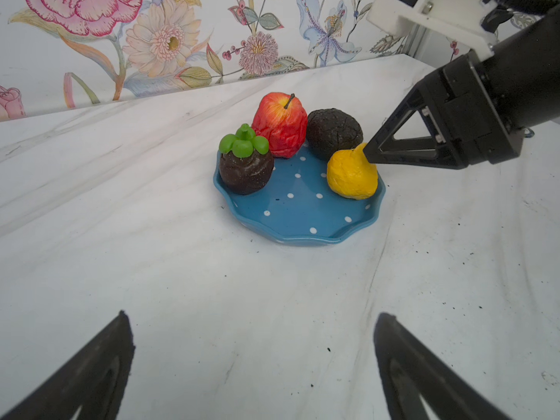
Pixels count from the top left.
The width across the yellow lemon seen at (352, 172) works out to 0.049 m.
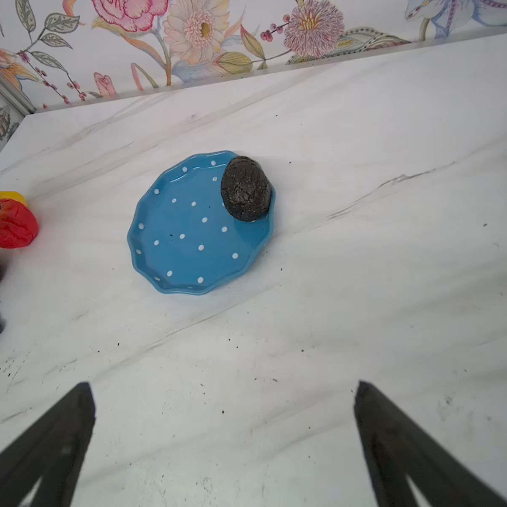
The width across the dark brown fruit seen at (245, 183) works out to 0.055 m.
